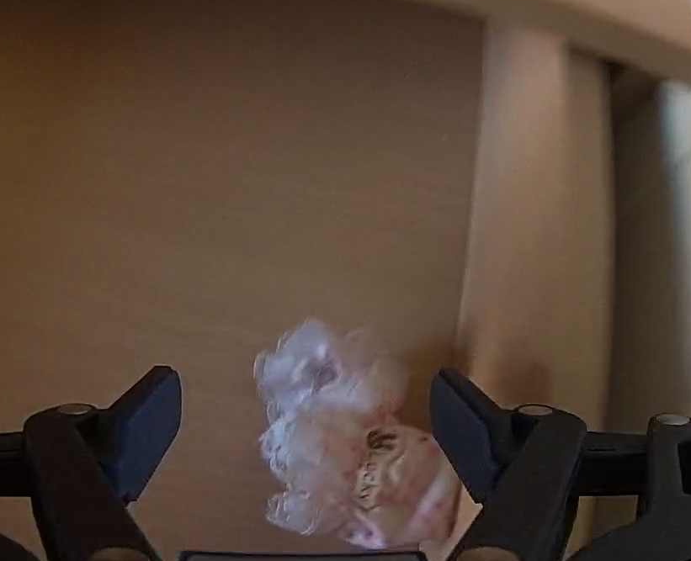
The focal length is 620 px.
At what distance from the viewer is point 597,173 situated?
0.181 meters

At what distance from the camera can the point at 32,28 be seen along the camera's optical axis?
0.268 meters

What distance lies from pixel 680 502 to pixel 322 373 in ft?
0.507

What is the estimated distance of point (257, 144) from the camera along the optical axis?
0.267 meters

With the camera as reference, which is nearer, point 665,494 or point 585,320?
point 665,494

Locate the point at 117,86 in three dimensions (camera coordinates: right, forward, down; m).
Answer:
(-0.105, 0.266, -0.089)

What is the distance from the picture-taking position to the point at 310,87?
27.9 centimetres

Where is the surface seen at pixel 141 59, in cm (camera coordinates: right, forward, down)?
(-9.6, 27.2, -10.4)

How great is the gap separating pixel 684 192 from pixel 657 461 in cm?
14.7

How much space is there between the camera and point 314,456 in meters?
0.198

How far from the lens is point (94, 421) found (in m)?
0.094

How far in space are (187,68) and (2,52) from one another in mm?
98

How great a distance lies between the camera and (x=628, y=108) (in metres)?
0.222

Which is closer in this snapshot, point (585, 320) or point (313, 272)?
point (585, 320)

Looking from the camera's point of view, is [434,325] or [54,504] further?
[434,325]

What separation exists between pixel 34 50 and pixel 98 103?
0.050 metres

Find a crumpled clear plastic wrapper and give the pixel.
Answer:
(348,454)

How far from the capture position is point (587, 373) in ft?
0.543
